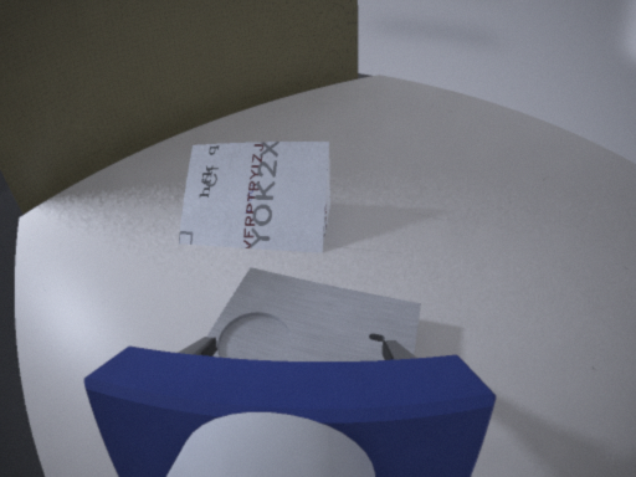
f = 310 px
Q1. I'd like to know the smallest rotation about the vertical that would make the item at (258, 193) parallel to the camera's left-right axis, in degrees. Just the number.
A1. 7

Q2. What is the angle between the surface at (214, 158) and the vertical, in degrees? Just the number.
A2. 47

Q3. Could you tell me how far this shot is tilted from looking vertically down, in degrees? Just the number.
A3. 50

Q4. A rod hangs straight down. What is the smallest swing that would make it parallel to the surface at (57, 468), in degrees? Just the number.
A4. 90

